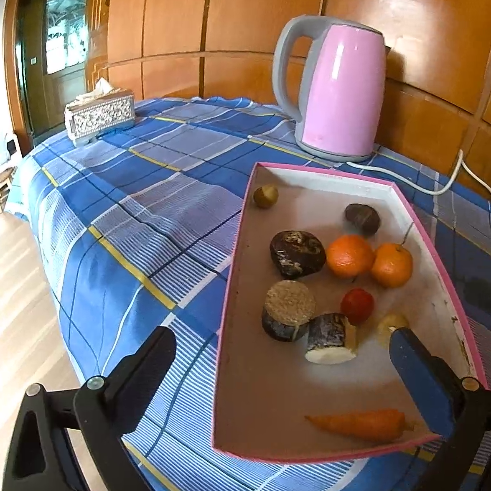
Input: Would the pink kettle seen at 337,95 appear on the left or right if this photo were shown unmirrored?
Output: Right
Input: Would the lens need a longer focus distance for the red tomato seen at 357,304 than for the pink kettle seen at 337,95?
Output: No
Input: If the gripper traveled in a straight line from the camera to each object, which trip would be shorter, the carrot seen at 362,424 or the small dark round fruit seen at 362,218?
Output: The carrot
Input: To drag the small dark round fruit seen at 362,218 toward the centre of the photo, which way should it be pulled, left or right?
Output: Left
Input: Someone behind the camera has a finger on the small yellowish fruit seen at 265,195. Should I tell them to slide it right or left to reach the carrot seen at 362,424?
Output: Right
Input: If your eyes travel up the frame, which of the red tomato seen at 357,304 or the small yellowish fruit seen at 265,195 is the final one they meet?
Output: The small yellowish fruit
